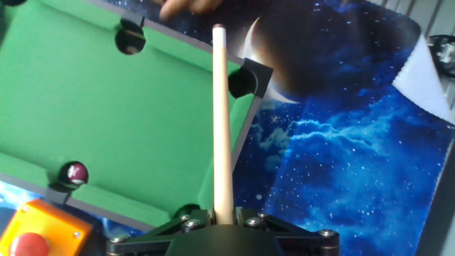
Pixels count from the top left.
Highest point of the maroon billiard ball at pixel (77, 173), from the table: 5 cm
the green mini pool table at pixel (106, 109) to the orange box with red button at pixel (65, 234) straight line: 15 cm
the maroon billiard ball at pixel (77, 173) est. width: 2 cm
